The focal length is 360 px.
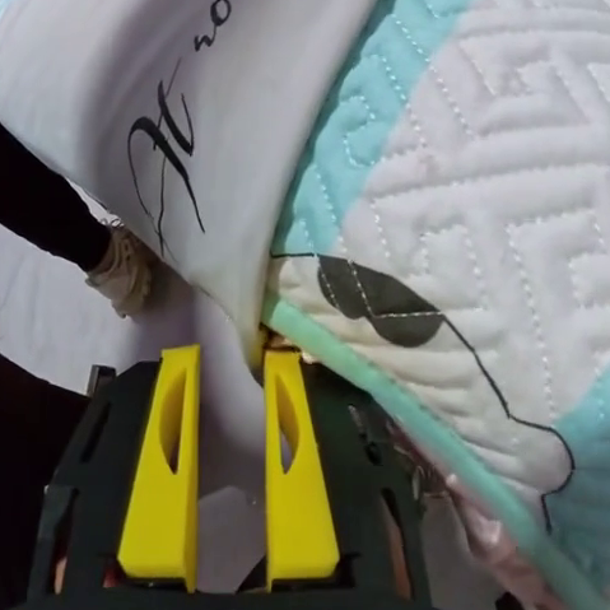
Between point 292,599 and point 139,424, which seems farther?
point 139,424

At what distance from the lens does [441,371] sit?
3.41 inches

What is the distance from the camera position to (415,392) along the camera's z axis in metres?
0.10

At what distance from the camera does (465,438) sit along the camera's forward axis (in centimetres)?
9.0

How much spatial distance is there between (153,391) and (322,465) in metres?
0.05

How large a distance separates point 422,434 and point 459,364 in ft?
0.09

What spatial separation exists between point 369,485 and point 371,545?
0.048 ft

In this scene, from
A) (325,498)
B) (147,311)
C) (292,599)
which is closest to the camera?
(292,599)

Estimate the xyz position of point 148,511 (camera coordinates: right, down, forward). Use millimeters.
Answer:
(-30, 40, 57)

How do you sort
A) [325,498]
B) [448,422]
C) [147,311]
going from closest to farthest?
[325,498], [448,422], [147,311]

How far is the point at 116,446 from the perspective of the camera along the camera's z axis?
7.0 centimetres

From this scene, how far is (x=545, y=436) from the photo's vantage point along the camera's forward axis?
0.07 m

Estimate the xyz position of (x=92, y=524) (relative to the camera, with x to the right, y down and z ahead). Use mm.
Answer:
(-40, 42, 52)

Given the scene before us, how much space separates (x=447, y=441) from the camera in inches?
3.70

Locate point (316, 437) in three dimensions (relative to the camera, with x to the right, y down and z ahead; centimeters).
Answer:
(0.3, 3.1, 8.2)

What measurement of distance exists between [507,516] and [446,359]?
5.3 cm

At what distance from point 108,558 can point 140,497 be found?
0.58 inches

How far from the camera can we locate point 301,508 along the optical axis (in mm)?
64

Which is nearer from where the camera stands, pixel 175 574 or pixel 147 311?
pixel 175 574

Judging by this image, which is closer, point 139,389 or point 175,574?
point 175,574

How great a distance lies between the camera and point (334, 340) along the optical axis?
0.11 metres

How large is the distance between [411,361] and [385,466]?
2.8cm

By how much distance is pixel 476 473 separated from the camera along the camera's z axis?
90 millimetres
